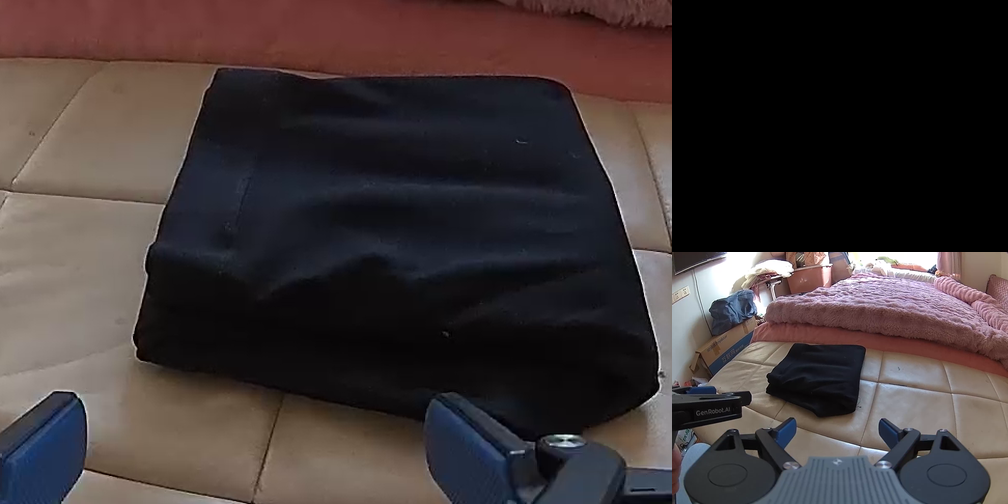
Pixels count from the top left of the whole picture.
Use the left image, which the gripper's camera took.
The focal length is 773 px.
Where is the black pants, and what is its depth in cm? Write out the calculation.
Pixel: (395, 245)
Opposite edges: (168, 200), (640, 275)
Size in pixels = √((640 - 168)² + (275 - 200)²) = 478 px
Actual size ≈ 23.3 cm
Depth = focal length · actual size / size in pixels = 773 · 23.3 / 478 = 37.7 cm
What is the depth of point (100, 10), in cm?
59.7
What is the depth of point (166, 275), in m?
0.346
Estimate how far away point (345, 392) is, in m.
0.328
